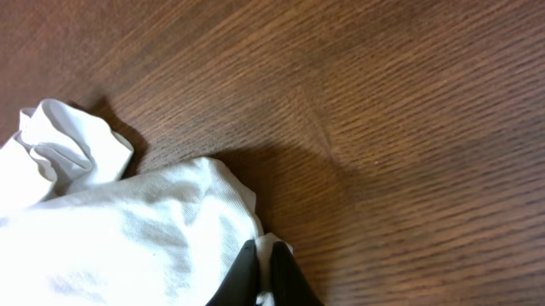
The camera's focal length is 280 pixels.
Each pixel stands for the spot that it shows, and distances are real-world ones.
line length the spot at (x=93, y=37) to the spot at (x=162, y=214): 11.0 cm.
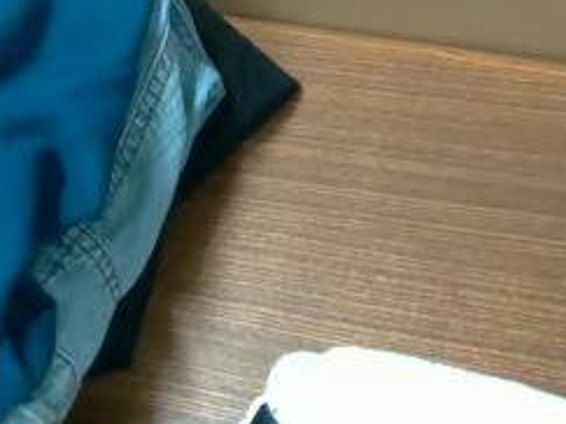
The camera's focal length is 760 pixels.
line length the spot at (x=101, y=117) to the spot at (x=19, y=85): 3.9 cm.
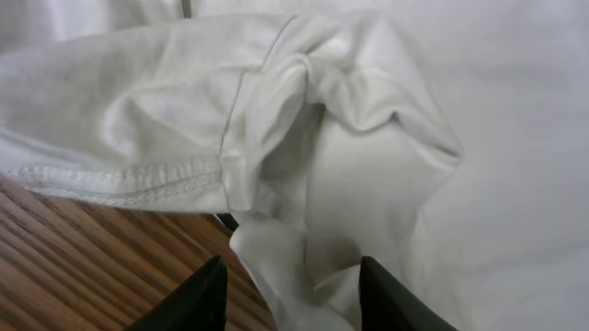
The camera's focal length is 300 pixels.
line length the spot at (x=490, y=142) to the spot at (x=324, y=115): 9.3 cm.
